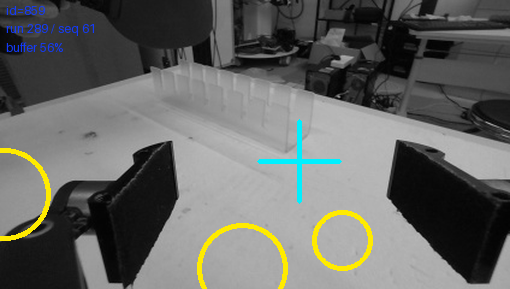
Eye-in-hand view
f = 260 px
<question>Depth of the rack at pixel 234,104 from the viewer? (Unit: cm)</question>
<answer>37.4</answer>
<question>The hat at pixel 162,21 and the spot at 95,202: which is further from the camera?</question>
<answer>hat at pixel 162,21</answer>
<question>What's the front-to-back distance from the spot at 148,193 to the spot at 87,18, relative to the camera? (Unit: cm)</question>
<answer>121.5</answer>
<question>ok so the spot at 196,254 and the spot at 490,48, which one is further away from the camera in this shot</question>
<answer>spot at 490,48</answer>
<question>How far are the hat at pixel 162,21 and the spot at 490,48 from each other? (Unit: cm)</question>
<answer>243.0</answer>
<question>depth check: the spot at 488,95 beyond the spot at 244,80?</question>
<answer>Yes.</answer>
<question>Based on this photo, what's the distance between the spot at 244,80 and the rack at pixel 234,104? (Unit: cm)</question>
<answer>7.1</answer>
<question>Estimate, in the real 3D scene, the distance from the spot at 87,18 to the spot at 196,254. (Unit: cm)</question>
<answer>151.3</answer>
